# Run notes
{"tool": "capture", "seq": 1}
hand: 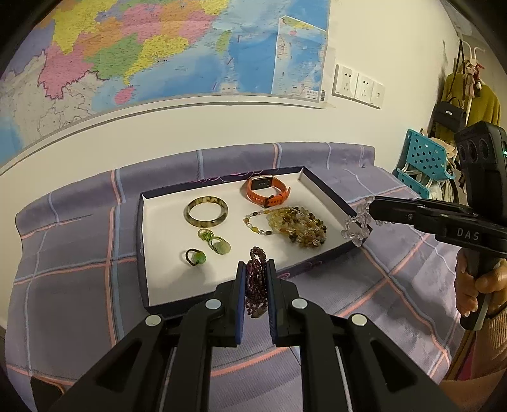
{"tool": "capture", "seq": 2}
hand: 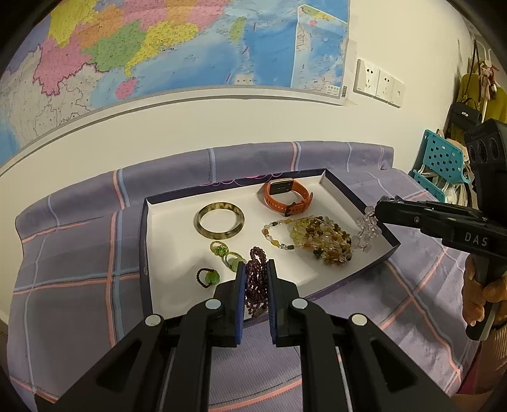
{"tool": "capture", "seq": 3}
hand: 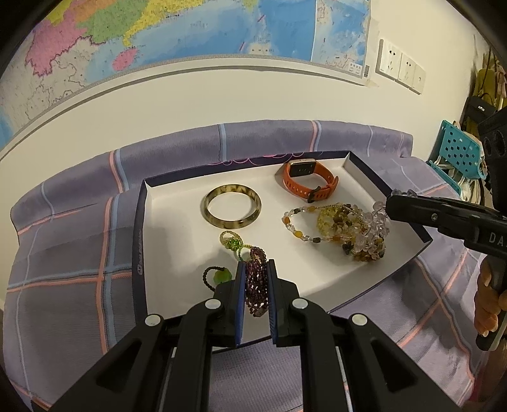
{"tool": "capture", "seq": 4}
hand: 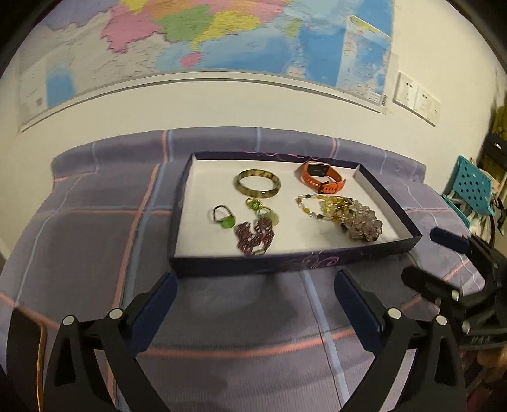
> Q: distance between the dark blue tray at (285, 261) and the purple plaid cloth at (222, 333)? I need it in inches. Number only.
3.1
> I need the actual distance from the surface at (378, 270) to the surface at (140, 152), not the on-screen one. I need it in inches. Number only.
16.4
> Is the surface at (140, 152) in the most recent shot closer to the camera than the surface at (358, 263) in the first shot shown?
no
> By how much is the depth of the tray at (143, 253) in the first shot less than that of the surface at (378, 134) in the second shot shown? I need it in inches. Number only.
10.3
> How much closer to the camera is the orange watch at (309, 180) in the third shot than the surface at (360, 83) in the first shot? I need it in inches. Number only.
5.3
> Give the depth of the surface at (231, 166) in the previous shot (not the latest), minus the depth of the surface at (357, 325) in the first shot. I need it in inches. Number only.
6.5
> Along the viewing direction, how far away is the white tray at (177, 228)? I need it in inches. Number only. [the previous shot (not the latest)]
7.4
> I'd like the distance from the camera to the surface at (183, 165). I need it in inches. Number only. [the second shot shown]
11.9
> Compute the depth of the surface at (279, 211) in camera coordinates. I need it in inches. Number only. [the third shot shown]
8.4
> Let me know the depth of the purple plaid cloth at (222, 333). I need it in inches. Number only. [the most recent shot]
5.0
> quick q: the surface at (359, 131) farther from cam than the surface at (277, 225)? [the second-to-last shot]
yes
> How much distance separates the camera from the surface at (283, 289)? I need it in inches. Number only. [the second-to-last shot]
3.6
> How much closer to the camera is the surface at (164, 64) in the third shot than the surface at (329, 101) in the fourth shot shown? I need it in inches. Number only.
5.8
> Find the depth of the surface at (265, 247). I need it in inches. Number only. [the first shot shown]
9.7
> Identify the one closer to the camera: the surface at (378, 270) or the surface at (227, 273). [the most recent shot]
surface at (227, 273)
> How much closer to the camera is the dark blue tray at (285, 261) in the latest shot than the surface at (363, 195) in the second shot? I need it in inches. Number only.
6.7
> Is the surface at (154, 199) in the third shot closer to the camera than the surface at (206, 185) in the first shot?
yes
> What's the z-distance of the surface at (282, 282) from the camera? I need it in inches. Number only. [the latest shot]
6.5
